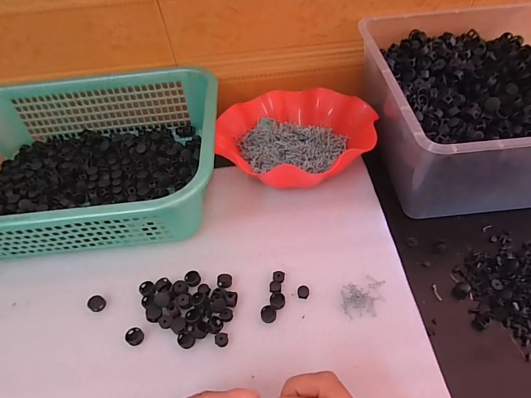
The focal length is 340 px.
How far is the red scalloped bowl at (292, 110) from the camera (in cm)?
48.2
